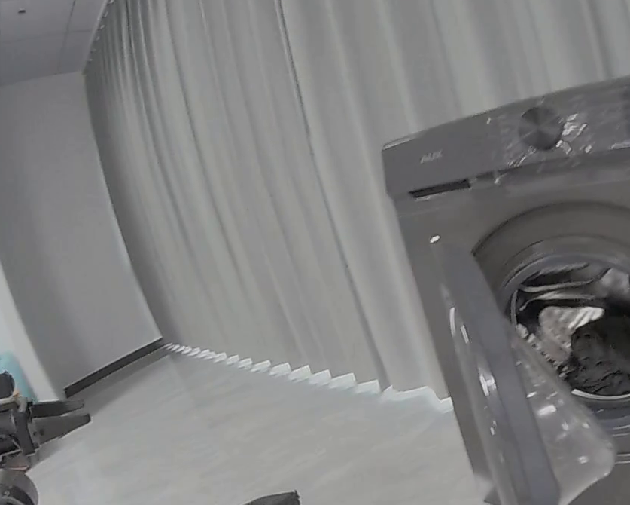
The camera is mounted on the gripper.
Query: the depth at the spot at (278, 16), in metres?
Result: 1.41 metres
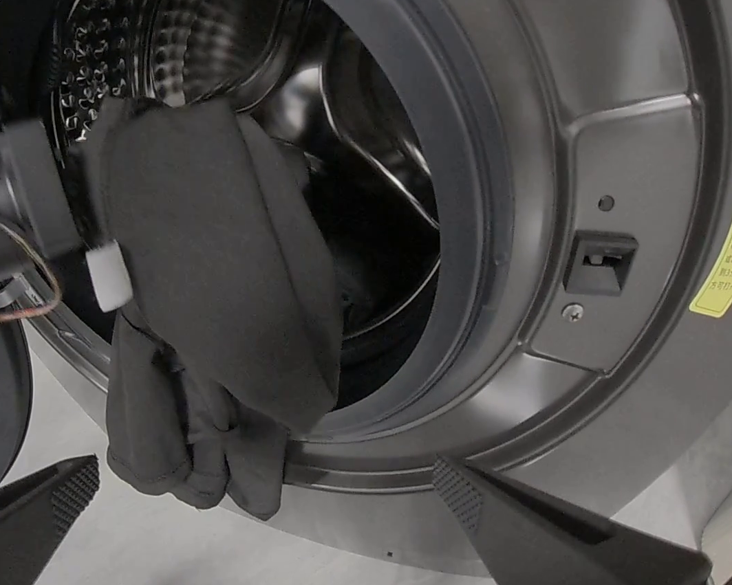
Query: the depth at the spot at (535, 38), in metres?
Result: 0.08 metres
